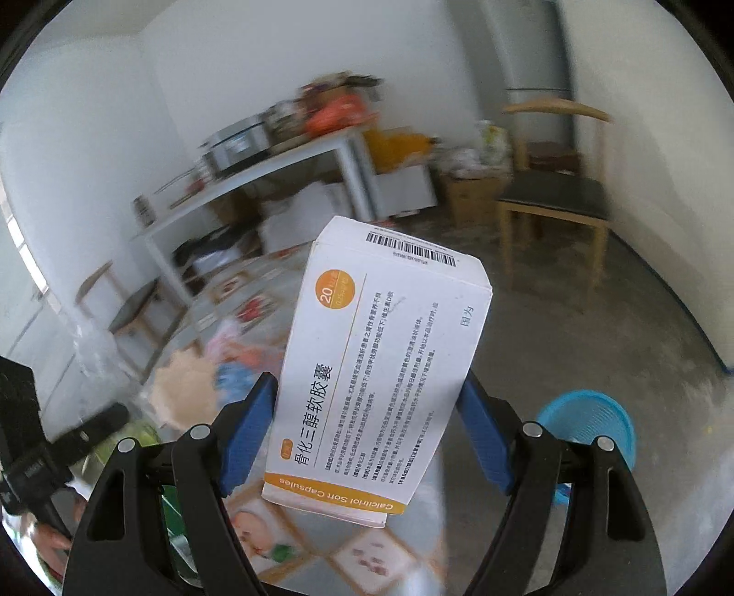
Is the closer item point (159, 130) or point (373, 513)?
point (373, 513)

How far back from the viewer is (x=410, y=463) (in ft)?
0.348

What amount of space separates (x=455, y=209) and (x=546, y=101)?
823 mm

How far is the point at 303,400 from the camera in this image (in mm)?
103

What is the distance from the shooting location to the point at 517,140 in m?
0.884

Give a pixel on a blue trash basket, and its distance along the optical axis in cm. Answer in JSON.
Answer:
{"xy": [587, 427], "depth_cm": 46.1}

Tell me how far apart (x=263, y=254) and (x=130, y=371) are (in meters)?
1.237

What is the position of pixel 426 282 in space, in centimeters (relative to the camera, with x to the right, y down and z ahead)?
(2.2, -0.7, 9.8)

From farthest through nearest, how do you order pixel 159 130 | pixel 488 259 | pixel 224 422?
pixel 159 130, pixel 488 259, pixel 224 422

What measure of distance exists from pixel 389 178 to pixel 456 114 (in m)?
0.866

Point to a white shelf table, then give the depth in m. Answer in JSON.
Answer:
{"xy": [294, 157], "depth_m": 0.875}

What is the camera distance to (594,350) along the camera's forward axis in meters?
0.704

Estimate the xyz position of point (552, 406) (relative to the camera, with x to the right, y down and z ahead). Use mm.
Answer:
(397, 217, 469)

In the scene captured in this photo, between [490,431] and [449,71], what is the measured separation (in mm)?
2352

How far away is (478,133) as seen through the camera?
1773 millimetres

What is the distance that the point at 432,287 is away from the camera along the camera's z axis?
98mm

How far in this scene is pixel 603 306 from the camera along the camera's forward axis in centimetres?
80.8

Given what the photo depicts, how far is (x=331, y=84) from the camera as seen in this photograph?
1.446 meters

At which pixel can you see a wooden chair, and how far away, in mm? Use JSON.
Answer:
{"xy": [555, 202], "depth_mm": 708}

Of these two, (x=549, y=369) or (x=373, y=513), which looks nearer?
(x=373, y=513)
